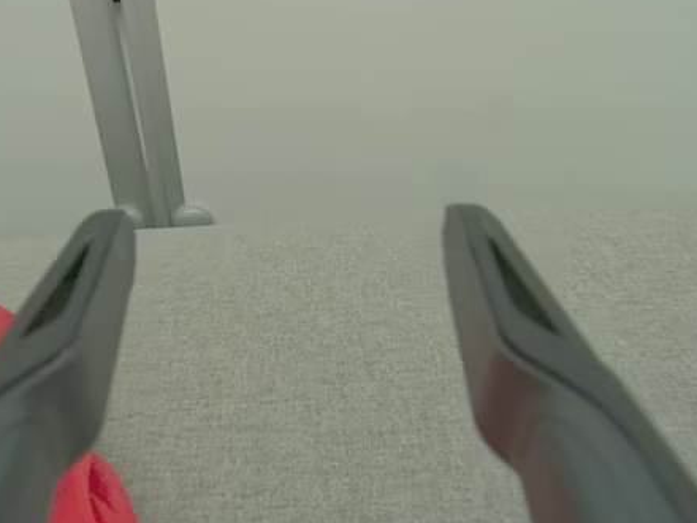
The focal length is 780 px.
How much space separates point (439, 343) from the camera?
0.35m

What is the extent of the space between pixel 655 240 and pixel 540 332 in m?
0.38

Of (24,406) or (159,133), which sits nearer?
(24,406)

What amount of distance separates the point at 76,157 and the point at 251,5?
0.24 metres

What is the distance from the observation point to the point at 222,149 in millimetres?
752

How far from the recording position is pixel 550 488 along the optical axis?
0.260 feet

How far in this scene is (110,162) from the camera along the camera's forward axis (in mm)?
761

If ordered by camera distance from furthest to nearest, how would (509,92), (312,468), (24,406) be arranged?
(509,92) > (312,468) > (24,406)

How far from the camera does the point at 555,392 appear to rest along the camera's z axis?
8.2 cm

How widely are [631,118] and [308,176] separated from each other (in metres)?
0.31

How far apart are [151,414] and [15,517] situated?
255mm

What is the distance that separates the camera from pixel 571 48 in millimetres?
718

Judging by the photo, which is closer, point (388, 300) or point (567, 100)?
point (388, 300)

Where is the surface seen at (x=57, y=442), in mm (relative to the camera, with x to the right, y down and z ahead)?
(-30, 19, 80)

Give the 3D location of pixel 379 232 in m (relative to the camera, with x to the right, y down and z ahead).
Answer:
(0.018, -0.017, 0.452)

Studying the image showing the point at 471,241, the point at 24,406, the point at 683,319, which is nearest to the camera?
the point at 24,406

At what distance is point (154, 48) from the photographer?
0.70 m

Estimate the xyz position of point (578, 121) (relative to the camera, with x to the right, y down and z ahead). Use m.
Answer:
(0.217, -0.133, 0.755)

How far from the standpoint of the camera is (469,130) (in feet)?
2.47

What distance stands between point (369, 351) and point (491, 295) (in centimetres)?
26.0

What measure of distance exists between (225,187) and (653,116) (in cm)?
41.3

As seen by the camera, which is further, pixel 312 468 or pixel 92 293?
pixel 312 468

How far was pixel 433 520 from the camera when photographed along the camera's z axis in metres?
0.27
